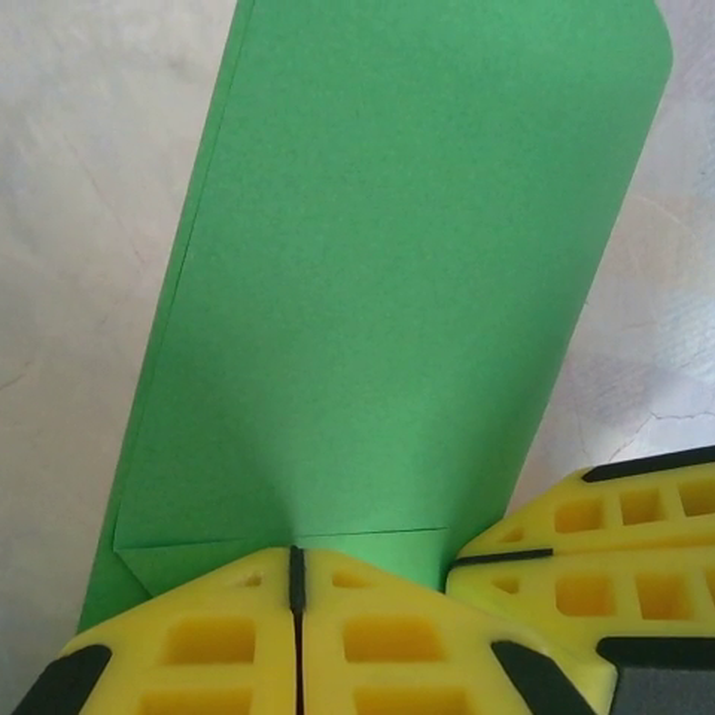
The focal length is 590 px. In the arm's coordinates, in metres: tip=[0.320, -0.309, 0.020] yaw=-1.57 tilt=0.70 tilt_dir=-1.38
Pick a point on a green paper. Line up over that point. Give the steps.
Green paper: pixel (405, 285)
Where the gripper would land: (286, 572)
Offset right in the picture: about 0.022 m
Offset up in the picture: about 0.045 m
Picture right, in the arm's axes = (cos(yaw), sin(yaw)) = (cos(-1.57), sin(-1.57)) = (0.001, -1.000)
Picture up, in the arm's axes = (-sin(yaw), cos(yaw)) = (1.000, 0.001)
Move = offset right * picture right + offset up * picture up = 0.022 * (0.001, -1.000) + 0.045 * (1.000, 0.001) = (0.045, -0.022) m
Goal = tip + move = (0.320, -0.309) + (0.045, -0.022) = (0.365, -0.331) m
Distance to move = sqrt(0.045^2 + (-0.022)^2) = 0.050 m
Already lined up (within 0.02 m)? 0.050 >= 0.02, so no
